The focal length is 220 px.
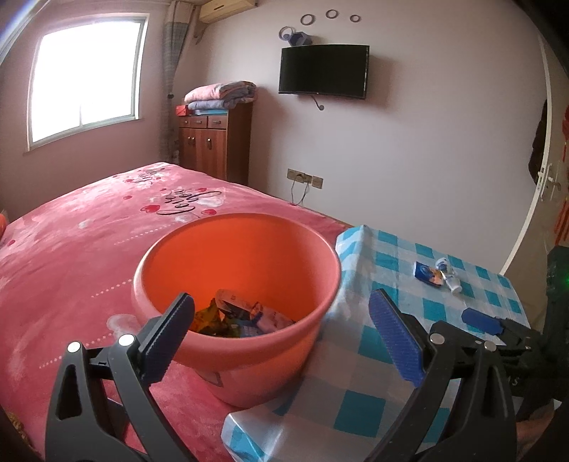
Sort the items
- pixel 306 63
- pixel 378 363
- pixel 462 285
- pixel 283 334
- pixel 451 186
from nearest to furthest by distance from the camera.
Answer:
pixel 283 334, pixel 378 363, pixel 462 285, pixel 451 186, pixel 306 63

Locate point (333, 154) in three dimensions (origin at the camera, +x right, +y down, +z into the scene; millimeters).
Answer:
(398, -596, 1575)

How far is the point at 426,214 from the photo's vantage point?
4.288 ft

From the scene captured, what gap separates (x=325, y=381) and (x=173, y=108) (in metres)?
2.829

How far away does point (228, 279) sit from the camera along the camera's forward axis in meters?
0.335

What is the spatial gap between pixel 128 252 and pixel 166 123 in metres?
2.248

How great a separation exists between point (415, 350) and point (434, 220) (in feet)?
5.298

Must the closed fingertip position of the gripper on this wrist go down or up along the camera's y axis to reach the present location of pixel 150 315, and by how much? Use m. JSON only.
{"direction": "down", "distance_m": 0.030}

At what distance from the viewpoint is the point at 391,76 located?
1058mm

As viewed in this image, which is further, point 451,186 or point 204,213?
point 451,186

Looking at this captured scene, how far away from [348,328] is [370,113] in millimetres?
1486

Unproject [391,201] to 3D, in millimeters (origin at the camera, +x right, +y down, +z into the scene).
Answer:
(800, -226, 1447)

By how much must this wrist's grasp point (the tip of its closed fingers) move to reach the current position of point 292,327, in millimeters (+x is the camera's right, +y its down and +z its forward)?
(8, 32, 12)

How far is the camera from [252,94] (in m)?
1.694

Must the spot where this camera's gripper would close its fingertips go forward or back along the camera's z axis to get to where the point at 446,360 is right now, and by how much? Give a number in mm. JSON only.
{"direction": "back", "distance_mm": 81}

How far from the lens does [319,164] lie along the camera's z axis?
1675mm

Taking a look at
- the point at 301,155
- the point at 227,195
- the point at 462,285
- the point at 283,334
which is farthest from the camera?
the point at 301,155

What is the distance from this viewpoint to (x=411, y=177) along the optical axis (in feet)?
4.229

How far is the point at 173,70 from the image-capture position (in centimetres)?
177.9

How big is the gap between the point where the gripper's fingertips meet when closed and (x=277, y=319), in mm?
177

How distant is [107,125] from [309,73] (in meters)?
2.061

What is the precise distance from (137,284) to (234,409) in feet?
0.823

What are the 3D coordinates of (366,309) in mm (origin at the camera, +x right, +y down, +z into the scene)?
(137, 124, 318)

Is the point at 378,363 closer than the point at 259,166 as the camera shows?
Yes

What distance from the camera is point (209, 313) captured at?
302mm

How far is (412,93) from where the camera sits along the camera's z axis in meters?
1.033

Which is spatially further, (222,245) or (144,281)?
(222,245)
